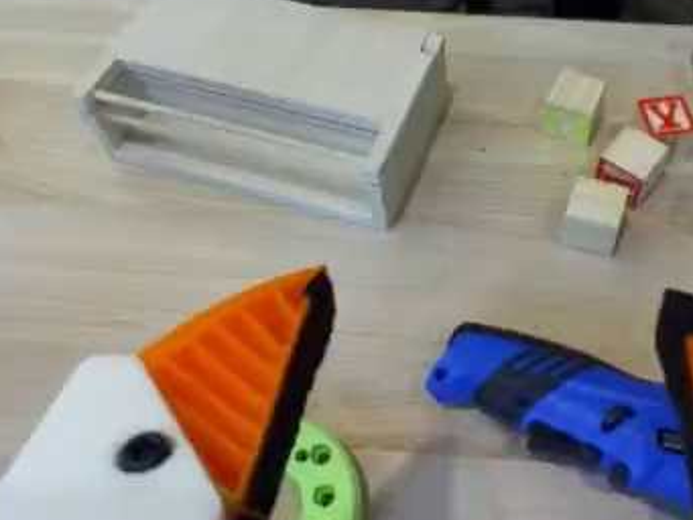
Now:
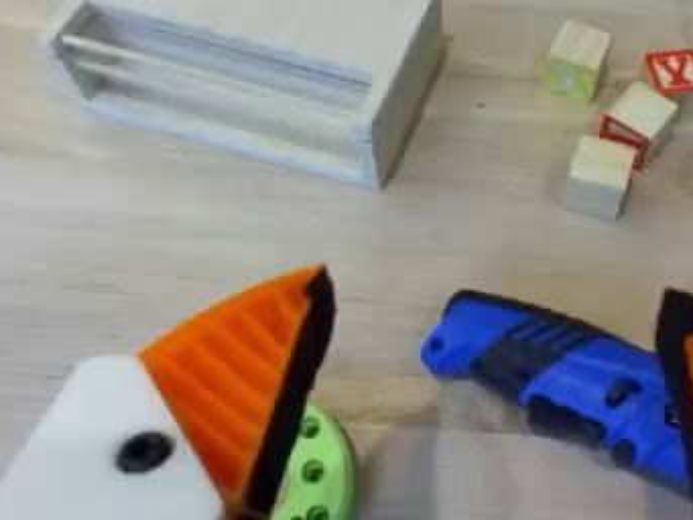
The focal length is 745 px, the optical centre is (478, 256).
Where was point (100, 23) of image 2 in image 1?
[129, 79]
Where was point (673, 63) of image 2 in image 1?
[663, 108]
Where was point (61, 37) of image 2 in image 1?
[94, 93]
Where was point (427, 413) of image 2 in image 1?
[432, 440]
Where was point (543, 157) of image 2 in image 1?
[542, 197]
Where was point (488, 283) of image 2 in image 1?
[489, 316]
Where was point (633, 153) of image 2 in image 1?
[626, 192]
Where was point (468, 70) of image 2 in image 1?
[470, 117]
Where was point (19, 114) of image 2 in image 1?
[52, 164]
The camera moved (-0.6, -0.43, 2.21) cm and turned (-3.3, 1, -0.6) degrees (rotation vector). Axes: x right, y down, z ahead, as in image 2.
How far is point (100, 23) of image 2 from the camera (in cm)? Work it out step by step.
In image 1: (129, 79)
Lens distortion: small
Without the rotation = (129, 79) rotated by (3.3, -1, 0.6) degrees = (109, 27)
Disparity in x = 109 - 100 = 9 px, too small to triangulate
Depth ~ 40.3 cm
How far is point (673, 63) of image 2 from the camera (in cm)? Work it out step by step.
In image 1: (663, 108)
Lens distortion: small
Without the rotation = (663, 108) rotated by (3.3, -1, 0.6) degrees = (653, 65)
Disparity in x = 653 - 673 = -20 px
Pixels from centre = 653 - 478 = 175 px
Depth = (focal length * move right - pixels from centre * move ahead) / disparity = (745 * (-0.6) - 175 * 2.21) / (-20) = (-447 - 386.75) / (-20) = -833.75 / (-20) = 41.7 cm
